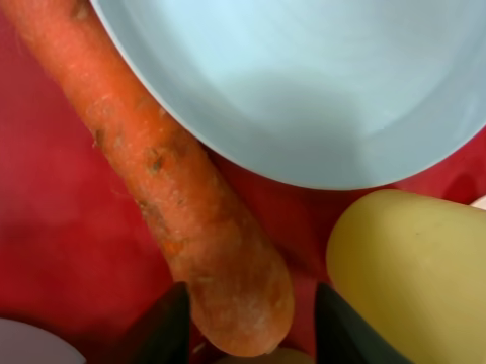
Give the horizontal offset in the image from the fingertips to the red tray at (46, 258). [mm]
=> 75 millimetres to the left
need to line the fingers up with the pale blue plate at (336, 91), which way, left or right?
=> right
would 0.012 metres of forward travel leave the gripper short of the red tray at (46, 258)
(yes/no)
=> yes
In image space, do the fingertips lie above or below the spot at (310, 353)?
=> above
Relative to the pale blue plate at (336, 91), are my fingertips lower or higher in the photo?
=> lower
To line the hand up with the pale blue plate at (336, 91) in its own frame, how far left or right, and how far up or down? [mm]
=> 34 millimetres to the right, 47 millimetres up
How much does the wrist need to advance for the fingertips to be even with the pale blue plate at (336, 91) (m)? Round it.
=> 0.07 metres
